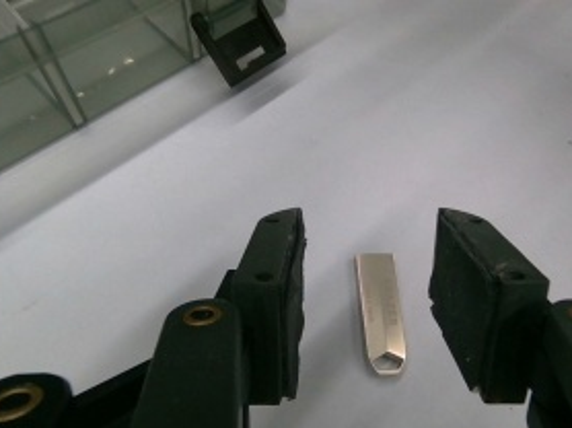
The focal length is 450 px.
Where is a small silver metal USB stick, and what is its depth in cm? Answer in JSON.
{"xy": [379, 313], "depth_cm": 13.8}
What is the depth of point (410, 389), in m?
0.134
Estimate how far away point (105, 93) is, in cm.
14.7
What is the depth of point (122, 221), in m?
0.141
